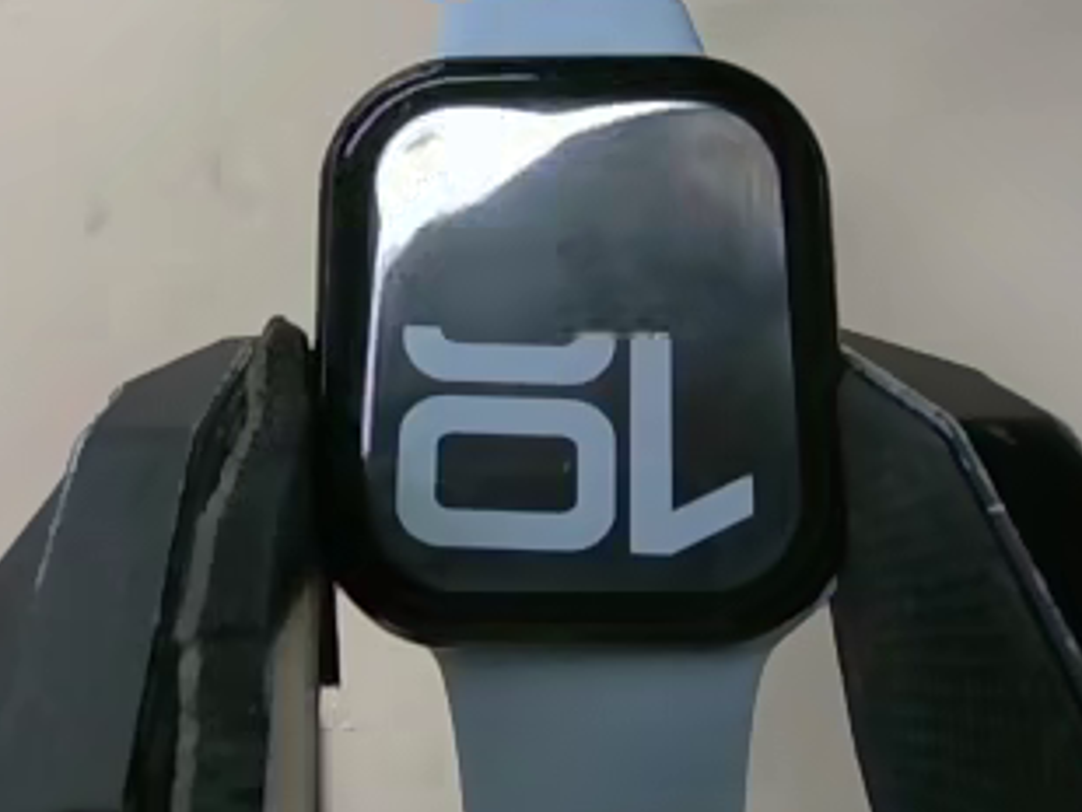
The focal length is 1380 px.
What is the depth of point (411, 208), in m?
0.10
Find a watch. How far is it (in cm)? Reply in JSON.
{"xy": [579, 344], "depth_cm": 8.9}
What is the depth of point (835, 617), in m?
0.10
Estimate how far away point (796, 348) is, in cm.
8.8
